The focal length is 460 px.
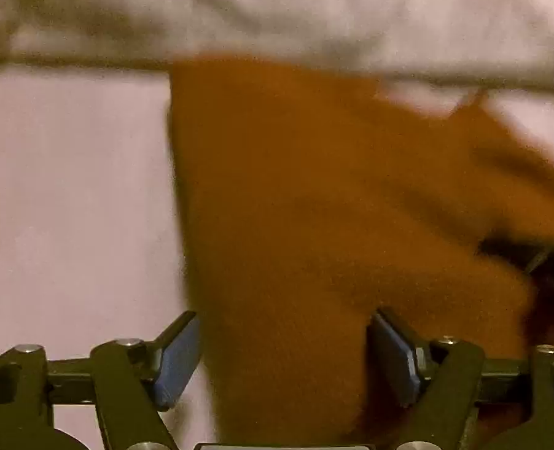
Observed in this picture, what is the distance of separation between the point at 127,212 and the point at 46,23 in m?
0.195

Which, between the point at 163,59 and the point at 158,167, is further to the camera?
the point at 163,59

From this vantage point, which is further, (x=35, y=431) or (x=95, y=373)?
(x=95, y=373)

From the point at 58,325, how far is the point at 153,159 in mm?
128

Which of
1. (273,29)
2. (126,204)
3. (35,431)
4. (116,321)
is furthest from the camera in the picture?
(273,29)

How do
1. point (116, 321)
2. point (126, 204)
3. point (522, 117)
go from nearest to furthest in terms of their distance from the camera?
point (116, 321), point (126, 204), point (522, 117)

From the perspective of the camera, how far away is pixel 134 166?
28.3 cm

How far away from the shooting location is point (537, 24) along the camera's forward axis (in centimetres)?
37.5

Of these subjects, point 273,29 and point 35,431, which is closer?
point 35,431

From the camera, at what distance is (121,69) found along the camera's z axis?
0.349 meters

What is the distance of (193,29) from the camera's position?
1.095ft

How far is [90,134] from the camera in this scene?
296mm

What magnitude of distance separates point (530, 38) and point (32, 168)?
1.489ft

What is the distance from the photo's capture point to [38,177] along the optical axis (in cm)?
26.4

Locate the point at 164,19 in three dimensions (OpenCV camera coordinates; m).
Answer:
(-0.088, -0.161, 0.327)

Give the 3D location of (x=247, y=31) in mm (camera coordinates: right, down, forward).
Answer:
(-24, -153, 340)

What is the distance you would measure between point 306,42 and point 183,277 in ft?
0.722

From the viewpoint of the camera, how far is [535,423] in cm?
6.4

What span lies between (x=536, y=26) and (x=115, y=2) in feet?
1.294

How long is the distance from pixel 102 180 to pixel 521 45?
397 millimetres

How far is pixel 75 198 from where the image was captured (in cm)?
25.9

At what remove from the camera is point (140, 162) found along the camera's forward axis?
28.6 centimetres

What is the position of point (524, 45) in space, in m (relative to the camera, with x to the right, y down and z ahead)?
(0.246, -0.177, 0.383)
